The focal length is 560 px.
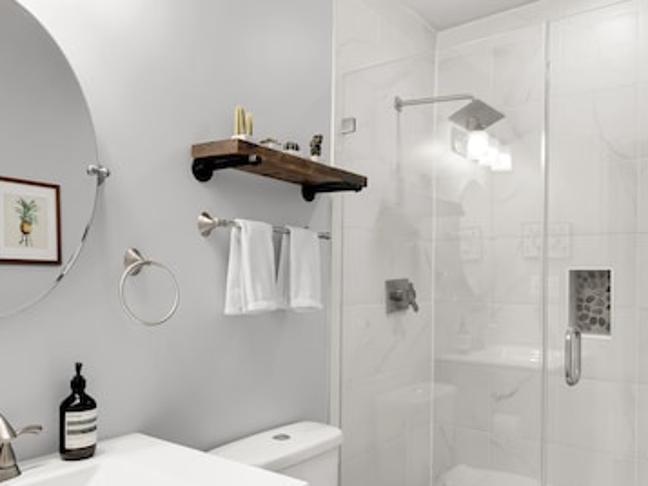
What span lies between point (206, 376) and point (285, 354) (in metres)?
0.33

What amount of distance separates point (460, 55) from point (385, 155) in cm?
48

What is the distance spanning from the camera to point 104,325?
49.5 inches

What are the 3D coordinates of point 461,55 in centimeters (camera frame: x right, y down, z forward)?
(52, -70, 216)

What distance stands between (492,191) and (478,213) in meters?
0.09

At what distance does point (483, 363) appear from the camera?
1997 millimetres

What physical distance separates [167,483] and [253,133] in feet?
3.25

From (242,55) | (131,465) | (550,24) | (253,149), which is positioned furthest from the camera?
(550,24)

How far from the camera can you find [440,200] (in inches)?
81.6

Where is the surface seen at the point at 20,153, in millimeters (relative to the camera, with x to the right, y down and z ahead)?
(-598, -174, 1143)

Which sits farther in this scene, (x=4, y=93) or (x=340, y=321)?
(x=340, y=321)

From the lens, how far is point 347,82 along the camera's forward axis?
2.07m

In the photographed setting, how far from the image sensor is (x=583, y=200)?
6.56 ft

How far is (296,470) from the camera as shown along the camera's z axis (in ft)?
4.86

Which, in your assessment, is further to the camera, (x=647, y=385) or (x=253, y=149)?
(x=647, y=385)

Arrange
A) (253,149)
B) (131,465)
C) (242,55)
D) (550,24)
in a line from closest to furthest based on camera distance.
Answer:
1. (131,465)
2. (253,149)
3. (242,55)
4. (550,24)

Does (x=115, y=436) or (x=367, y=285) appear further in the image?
(x=367, y=285)

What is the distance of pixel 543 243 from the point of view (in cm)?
192

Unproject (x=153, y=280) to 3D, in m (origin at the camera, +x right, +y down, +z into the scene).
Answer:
(-0.41, 0.09, 1.37)

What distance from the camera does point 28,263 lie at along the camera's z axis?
1133mm

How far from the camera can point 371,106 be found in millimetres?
2119

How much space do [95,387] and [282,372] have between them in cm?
63

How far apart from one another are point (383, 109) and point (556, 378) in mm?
1167
